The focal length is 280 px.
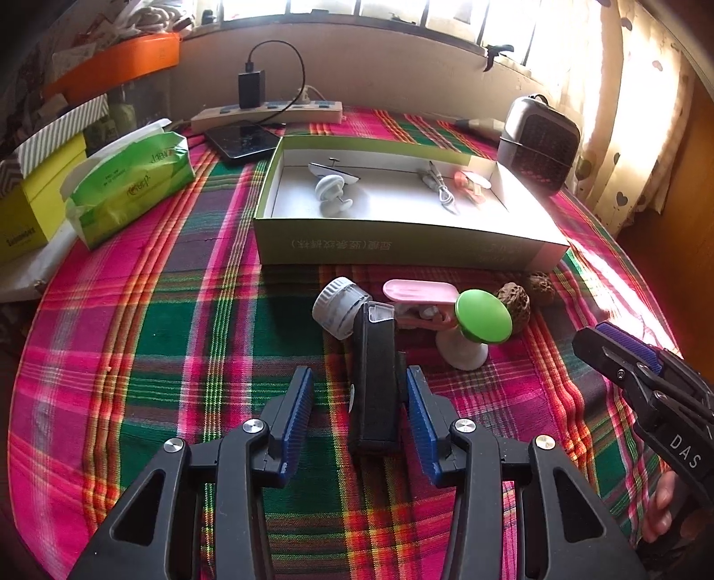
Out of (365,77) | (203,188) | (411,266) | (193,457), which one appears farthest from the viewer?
(365,77)

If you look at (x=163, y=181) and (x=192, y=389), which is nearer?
(x=192, y=389)

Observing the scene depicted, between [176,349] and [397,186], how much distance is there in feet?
0.75

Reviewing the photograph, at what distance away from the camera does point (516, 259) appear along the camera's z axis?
0.608 feet

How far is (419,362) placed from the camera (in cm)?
14.1

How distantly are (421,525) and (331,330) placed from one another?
10.4 cm

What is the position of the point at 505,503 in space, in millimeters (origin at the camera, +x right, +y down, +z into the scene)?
(74, 99, 95)

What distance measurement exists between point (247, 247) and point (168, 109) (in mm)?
526

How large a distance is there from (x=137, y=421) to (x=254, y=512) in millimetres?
104

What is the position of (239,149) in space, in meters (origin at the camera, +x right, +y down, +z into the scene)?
(-0.135, -0.178, 0.260)

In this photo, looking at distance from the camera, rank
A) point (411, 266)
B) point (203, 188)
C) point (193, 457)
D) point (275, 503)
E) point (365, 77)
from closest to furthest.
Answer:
1. point (193, 457)
2. point (275, 503)
3. point (411, 266)
4. point (203, 188)
5. point (365, 77)

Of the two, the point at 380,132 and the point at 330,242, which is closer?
the point at 330,242

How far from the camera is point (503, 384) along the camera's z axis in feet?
0.45

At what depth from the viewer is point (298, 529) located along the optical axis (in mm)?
85

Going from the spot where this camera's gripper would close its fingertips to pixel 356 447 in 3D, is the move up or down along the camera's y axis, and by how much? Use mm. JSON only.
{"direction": "down", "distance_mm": 21}

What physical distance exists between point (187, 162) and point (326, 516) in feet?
0.97

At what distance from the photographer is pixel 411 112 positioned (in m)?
0.51

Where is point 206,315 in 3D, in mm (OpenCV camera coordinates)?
(-86, 7, 142)

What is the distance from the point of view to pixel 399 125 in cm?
41.4

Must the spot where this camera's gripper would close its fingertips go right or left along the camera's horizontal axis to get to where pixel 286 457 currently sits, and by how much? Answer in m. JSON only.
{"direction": "left", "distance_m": 0.020}

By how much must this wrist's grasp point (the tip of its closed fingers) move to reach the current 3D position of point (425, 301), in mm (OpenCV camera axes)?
(35, -36, 5)

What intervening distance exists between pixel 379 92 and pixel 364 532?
0.67m

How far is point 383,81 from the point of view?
444 mm

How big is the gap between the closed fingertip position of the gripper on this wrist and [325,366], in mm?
16

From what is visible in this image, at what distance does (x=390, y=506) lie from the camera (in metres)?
0.10

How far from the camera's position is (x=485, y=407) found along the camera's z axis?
128mm

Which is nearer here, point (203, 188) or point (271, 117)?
point (203, 188)
